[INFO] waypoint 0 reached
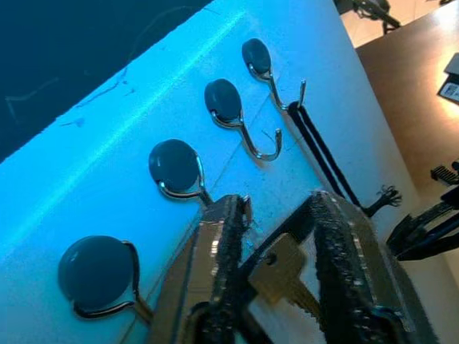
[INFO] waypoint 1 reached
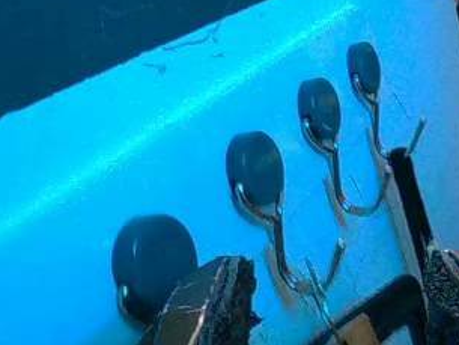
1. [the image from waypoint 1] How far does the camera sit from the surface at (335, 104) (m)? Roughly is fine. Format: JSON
{"estimate_m": 0.17}
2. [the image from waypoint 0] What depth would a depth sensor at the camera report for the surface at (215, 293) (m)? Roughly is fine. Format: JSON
{"estimate_m": 0.07}
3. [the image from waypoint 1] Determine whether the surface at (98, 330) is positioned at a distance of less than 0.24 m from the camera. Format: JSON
{"estimate": true}
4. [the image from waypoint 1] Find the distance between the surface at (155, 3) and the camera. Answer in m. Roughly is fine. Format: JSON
{"estimate_m": 0.13}
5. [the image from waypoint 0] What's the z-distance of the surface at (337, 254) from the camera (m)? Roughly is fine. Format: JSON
{"estimate_m": 0.08}
